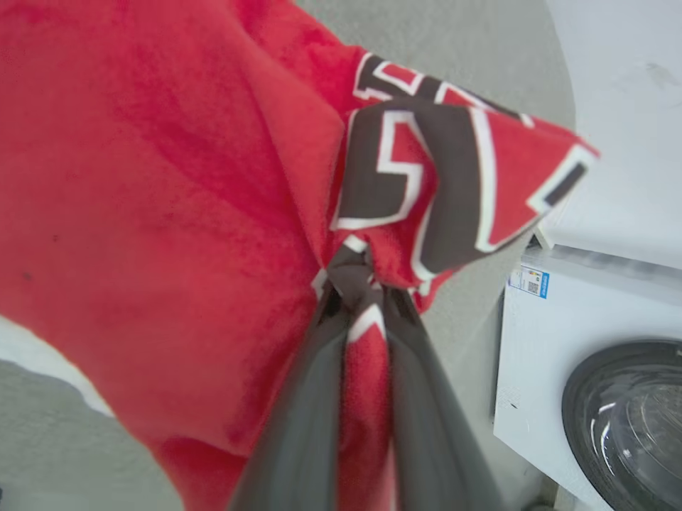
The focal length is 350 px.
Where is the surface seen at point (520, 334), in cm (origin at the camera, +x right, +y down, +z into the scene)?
(46.7, 20.5, 87.2)

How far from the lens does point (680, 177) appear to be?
0.551m

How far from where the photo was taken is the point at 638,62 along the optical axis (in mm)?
443

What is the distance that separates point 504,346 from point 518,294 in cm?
18.7

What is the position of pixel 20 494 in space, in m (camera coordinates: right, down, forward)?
(-0.149, 0.112, 0.159)

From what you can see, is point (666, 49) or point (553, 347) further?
point (553, 347)

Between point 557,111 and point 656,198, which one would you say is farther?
point 656,198

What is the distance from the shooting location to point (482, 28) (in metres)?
0.237

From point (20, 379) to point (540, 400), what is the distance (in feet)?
3.343

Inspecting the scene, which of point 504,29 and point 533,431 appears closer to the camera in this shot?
point 504,29

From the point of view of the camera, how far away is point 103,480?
178 millimetres

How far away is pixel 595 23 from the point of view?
43.2cm

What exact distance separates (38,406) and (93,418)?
0.023 metres

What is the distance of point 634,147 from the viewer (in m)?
0.560

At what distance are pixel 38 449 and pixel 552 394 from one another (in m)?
0.993

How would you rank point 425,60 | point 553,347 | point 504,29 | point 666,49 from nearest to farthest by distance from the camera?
point 425,60, point 504,29, point 666,49, point 553,347

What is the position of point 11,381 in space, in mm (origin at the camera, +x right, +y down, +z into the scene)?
(-138, 53, 146)

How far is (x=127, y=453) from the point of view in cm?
18.0

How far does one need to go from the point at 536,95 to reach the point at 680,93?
1.143 ft

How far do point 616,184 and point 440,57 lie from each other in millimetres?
645

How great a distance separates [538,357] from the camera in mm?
835

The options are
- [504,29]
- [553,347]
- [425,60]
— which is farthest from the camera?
[553,347]

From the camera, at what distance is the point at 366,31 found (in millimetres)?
181
